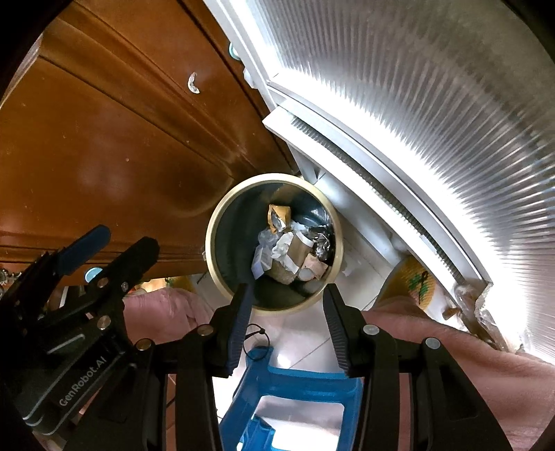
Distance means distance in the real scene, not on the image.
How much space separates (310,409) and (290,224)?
0.543 m

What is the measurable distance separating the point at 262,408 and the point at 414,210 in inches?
26.91

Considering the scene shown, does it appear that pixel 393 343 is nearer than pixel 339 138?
Yes

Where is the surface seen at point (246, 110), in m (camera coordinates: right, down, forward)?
(-0.051, -0.166, 0.241)

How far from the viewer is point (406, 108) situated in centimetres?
8.3

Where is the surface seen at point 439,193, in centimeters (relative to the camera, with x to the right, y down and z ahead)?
(9.9, -2.7, 10.8)

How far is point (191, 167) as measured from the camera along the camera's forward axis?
0.857 ft

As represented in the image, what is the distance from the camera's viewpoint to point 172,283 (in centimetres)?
49.1

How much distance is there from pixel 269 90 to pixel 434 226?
18.2 centimetres

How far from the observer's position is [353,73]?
8.9cm

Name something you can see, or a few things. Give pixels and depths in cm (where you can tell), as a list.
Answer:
- blue plastic stool (295,392): 35.1 cm
- trash bin (274,244)

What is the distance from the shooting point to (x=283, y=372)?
406mm

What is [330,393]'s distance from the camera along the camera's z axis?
12.96 inches

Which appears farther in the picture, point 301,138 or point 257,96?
point 257,96

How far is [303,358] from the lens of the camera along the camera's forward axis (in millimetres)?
511

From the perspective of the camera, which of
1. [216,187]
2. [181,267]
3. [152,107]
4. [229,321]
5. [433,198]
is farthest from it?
[181,267]

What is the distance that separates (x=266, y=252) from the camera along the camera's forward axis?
449 mm
